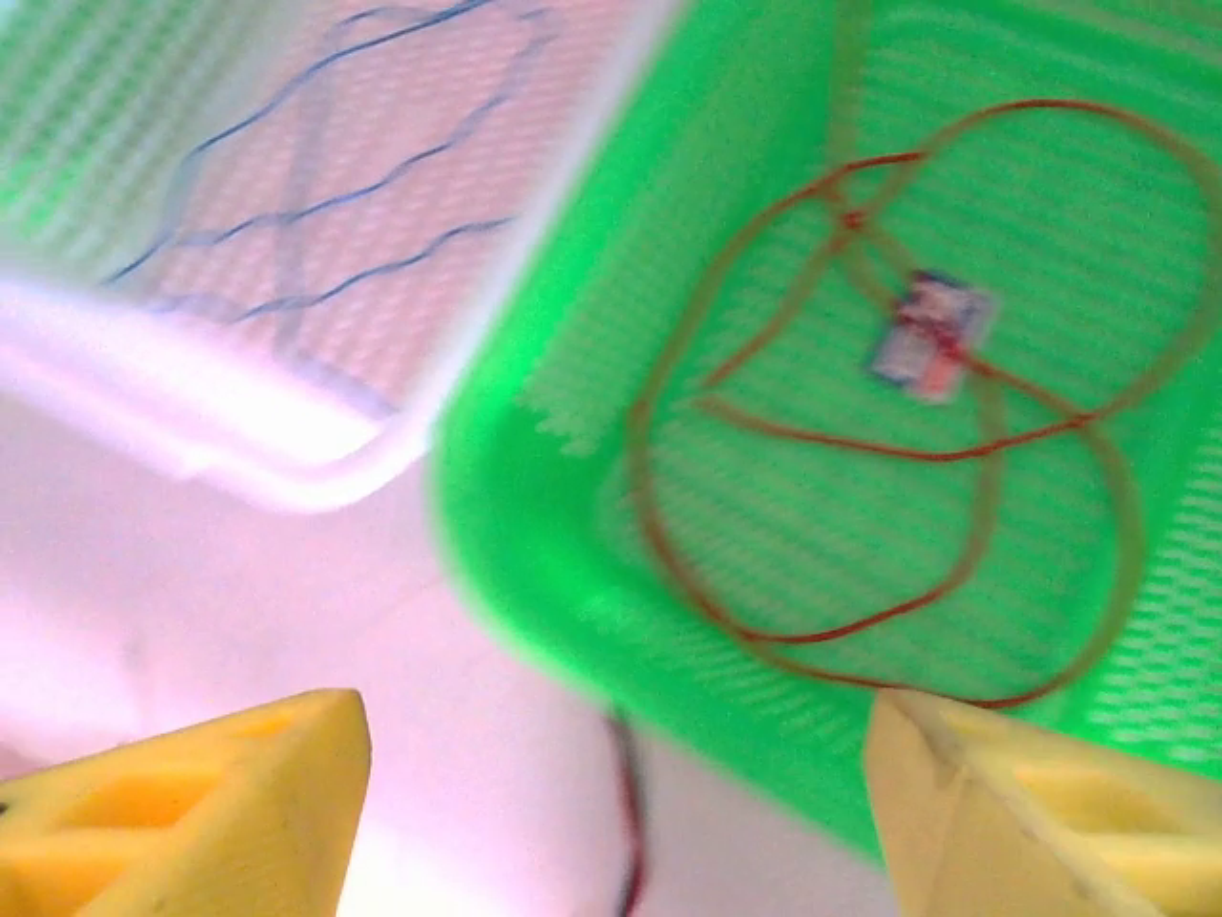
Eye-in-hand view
(1) From what you can see, is the small printed label at pixel column 944, row 316 too wide to fit between fingers opened to 50 mm?
Solution: No.
(2) Tell me: right or left, which way does the small printed label at pixel column 944, row 316 have to move to be centred across the width of the photo?
Solution: left
